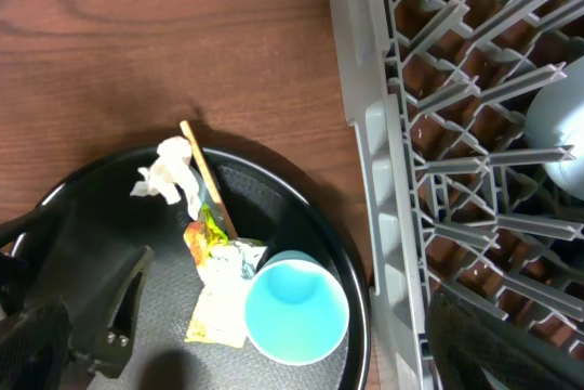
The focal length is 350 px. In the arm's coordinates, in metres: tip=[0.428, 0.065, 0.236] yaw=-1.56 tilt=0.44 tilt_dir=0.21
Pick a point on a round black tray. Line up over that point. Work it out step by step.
Round black tray: pixel (276, 217)
Where the gripper would land: (272, 230)
Gap right in the image ≈ 0.003 m
Gap up in the image ≈ 0.013 m
Image right, in the arm's axes = (cos(yaw), sin(yaw)) = (cos(-1.56), sin(-1.56)) = (0.011, -1.000)
Image up, in the arm's axes = (-sin(yaw), cos(yaw)) = (1.000, 0.011)
Move = gap right · image right + gap up · image up = 0.003 · (0.011, -1.000) + 0.013 · (1.000, 0.011) = (0.013, -0.003) m
Target = tip + move = (0.428, 0.065) + (0.013, -0.003) = (0.441, 0.062) m
Length of the move = √(0.013² + (-0.003)²) = 0.013 m
Lined up before moving (within 0.02 m)? 0.013 < 0.02, so yes
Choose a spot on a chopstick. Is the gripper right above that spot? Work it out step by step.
Chopstick: pixel (184, 125)
Where the gripper would land: (272, 230)
Gap right in the image ≈ -0.077 m
Gap up in the image ≈ 0.095 m
Image right, in the arm's axes = (cos(yaw), sin(yaw)) = (cos(-1.56), sin(-1.56)) = (0.011, -1.000)
Image up, in the arm's axes = (-sin(yaw), cos(yaw)) = (1.000, 0.011)
Move = gap right · image right + gap up · image up = -0.077 · (0.011, -1.000) + 0.095 · (1.000, 0.011) = (0.094, 0.078) m
Target = tip + move = (0.428, 0.065) + (0.094, 0.078) = (0.522, 0.143) m
Length of the move = √(0.094² + 0.078²) = 0.122 m
Lined up (within 0.02 m)? 0.122 ≥ 0.02, so no
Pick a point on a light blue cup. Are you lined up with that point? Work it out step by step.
Light blue cup: pixel (297, 307)
Where the gripper would land: (272, 230)
Gap right in the image ≈ 0.023 m
Gap up in the image ≈ -0.067 m
Image right, in the arm's axes = (cos(yaw), sin(yaw)) = (cos(-1.56), sin(-1.56)) = (0.011, -1.000)
Image up, in the arm's axes = (-sin(yaw), cos(yaw)) = (1.000, 0.011)
Move = gap right · image right + gap up · image up = 0.023 · (0.011, -1.000) + (-0.067) · (1.000, 0.011) = (-0.067, -0.024) m
Target = tip + move = (0.428, 0.065) + (-0.067, -0.024) = (0.361, 0.041) m
Length of the move = √((-0.067)² + (-0.024)²) = 0.071 m
Lined up (within 0.02 m)? 0.071 ≥ 0.02, so no
